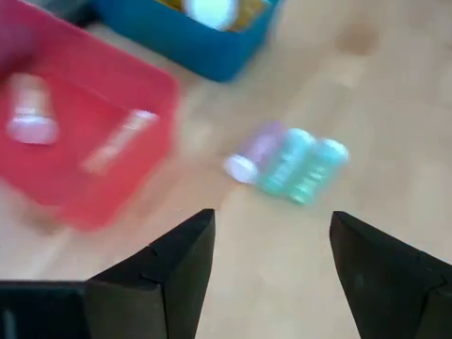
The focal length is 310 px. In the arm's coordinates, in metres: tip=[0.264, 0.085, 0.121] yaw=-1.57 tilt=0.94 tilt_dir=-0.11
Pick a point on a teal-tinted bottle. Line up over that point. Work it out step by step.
Teal-tinted bottle: at (330, 156)
Where the gripper would land: (233, 300)
Offset right in the image ~ 0.081 m
Offset up in the image ~ 0.118 m
Image right, in the arm's axes = (cos(yaw), sin(yaw)) = (cos(-1.57), sin(-1.57)) = (0.001, -1.000)
Image up, in the arm's axes = (-sin(yaw), cos(yaw)) = (1.000, 0.001)
Move = offset right * image right + offset up * image up = 0.081 * (0.001, -1.000) + 0.118 * (1.000, 0.001) = (0.118, -0.081) m
New position = tip + move = (0.264, 0.085) + (0.118, -0.081) = (0.382, 0.004) m
Distance to move = sqrt(0.118**2 + (-0.081)**2) = 0.143 m
Lined up before the move (within 0.02 m)? 0.143 >= 0.02, so no
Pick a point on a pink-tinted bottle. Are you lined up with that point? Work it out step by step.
Pink-tinted bottle: at (244, 164)
Where the gripper would land: (233, 300)
Offset right in the image ~ 0.004 m
Offset up in the image ~ 0.101 m
Image right, in the arm's axes = (cos(yaw), sin(yaw)) = (cos(-1.57), sin(-1.57)) = (0.001, -1.000)
Image up, in the arm's axes = (-sin(yaw), cos(yaw)) = (1.000, 0.001)
Move = offset right * image right + offset up * image up = 0.004 * (0.001, -1.000) + 0.101 * (1.000, 0.001) = (0.101, -0.004) m
New position = tip + move = (0.264, 0.085) + (0.101, -0.004) = (0.365, 0.081) m
Distance to move = sqrt(0.101**2 + (-0.004)**2) = 0.101 m
Lined up (within 0.02 m)? 0.101 >= 0.02, so no
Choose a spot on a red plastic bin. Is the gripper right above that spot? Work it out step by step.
Red plastic bin: at (5, 39)
Where the gripper would land: (233, 300)
Offset right in the image ~ -0.209 m
Offset up in the image ~ 0.198 m
Image right, in the arm's axes = (cos(yaw), sin(yaw)) = (cos(-1.57), sin(-1.57)) = (0.001, -1.000)
Image up, in the arm's axes = (-sin(yaw), cos(yaw)) = (1.000, 0.001)
Move = offset right * image right + offset up * image up = -0.209 * (0.001, -1.000) + 0.198 * (1.000, 0.001) = (0.198, 0.209) m
New position = tip + move = (0.264, 0.085) + (0.198, 0.209) = (0.462, 0.294) m
Distance to move = sqrt(0.198**2 + 0.209**2) = 0.288 m
Lined up (within 0.02 m)? 0.288 >= 0.02, so no
